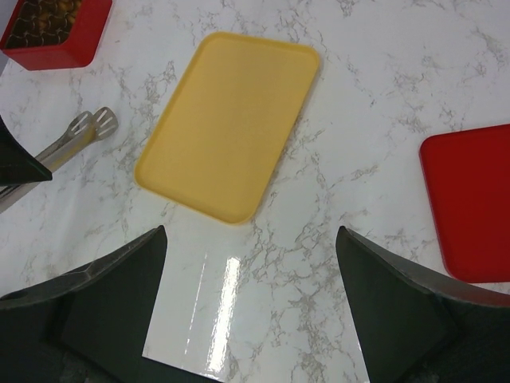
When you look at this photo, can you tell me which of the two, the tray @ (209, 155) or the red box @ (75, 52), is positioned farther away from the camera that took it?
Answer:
The red box.
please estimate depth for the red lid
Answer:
38.4 cm.
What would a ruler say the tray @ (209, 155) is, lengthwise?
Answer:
30.8 cm.
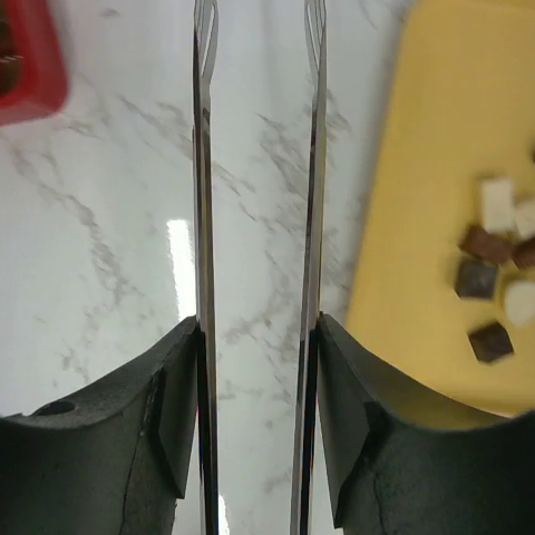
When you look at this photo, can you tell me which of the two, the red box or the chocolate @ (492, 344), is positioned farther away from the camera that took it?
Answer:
The chocolate.
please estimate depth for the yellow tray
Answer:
31.1 cm.
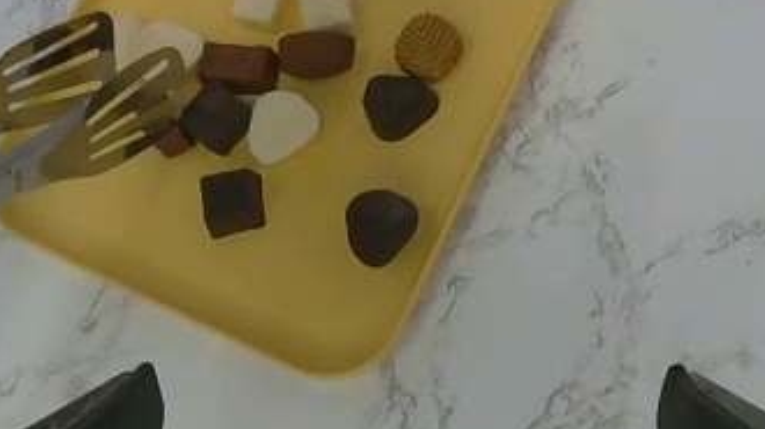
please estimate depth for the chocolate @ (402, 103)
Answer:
40.7 cm.
